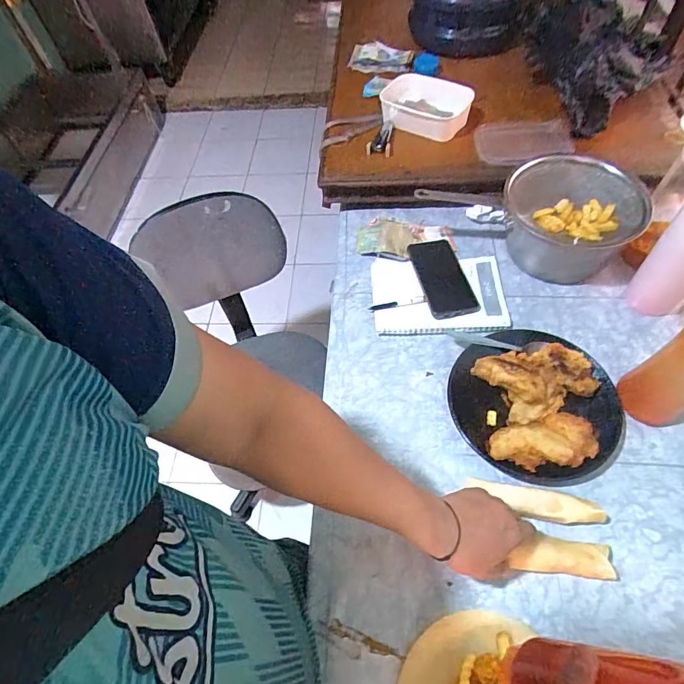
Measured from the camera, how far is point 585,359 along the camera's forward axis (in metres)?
0.58

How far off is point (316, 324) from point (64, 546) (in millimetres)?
1440

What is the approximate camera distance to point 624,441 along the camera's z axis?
1.874 feet

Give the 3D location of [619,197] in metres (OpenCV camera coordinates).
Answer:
(0.433, -0.225, 0.675)

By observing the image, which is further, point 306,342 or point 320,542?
point 306,342

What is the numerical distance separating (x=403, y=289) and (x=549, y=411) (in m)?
0.29

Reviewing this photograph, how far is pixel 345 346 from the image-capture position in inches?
27.03

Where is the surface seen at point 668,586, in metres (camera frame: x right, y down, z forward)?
(0.367, 0.275, 0.487)

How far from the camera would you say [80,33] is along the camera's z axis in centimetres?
218.2

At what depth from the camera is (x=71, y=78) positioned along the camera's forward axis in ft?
7.26

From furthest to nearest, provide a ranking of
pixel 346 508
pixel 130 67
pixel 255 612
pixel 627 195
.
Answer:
pixel 130 67 → pixel 627 195 → pixel 346 508 → pixel 255 612

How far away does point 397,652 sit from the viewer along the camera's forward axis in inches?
18.47

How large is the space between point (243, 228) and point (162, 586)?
856mm

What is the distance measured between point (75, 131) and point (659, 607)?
2.95 metres

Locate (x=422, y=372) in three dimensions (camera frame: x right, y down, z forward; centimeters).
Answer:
(12.1, 4.6, 65.3)

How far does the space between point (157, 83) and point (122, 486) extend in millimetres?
2593

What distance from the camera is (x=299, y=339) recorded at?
1208mm

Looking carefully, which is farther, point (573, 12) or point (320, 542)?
point (573, 12)

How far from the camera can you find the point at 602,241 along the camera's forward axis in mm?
672

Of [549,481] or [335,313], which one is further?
[335,313]

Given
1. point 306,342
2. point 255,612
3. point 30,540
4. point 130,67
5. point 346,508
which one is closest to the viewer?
point 30,540

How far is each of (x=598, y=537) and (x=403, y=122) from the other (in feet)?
2.37

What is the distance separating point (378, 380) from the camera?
2.135 ft
